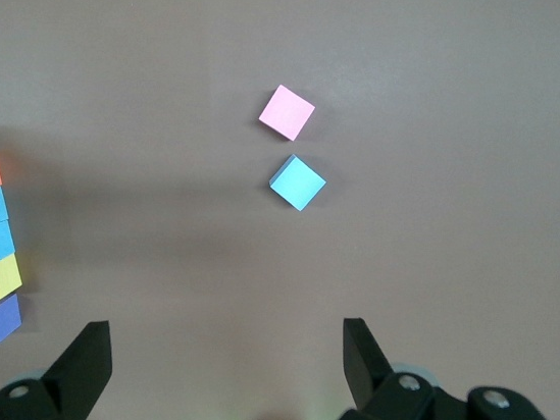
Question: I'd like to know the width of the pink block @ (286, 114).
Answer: Roughly 6.0 centimeters

